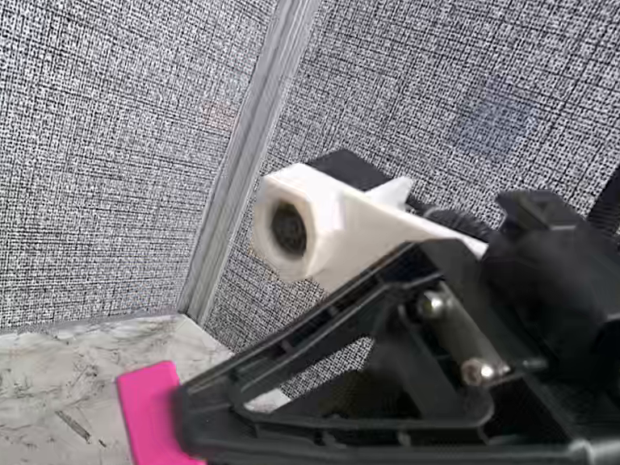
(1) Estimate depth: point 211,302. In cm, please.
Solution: Point 211,302 sits about 80.4 centimeters away.
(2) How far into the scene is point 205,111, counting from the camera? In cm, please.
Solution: Around 70.4 centimeters.
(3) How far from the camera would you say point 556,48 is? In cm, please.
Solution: Approximately 61.5 centimeters.
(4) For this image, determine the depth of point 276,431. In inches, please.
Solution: Estimated at 4.5 inches.
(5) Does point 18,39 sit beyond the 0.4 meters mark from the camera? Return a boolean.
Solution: True
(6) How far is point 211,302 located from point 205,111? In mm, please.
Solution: Roughly 258 millimeters in a straight line.
